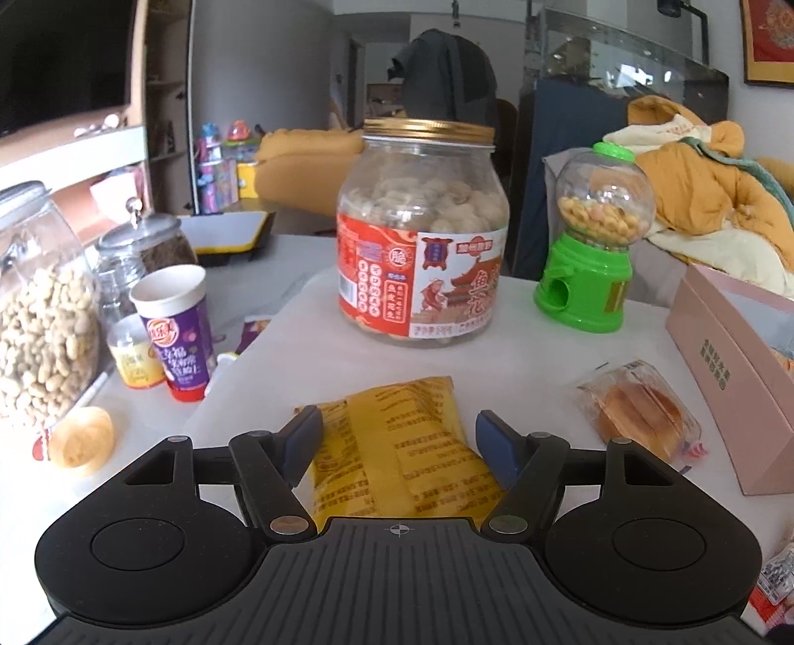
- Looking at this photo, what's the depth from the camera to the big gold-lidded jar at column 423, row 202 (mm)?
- 206mm
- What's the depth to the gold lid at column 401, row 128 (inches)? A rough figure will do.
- 8in
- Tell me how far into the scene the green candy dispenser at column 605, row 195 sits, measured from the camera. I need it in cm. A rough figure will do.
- 23cm
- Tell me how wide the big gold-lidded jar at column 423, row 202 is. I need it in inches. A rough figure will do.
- 4in
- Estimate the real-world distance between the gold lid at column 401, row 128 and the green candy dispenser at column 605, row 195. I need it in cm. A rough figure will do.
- 16cm
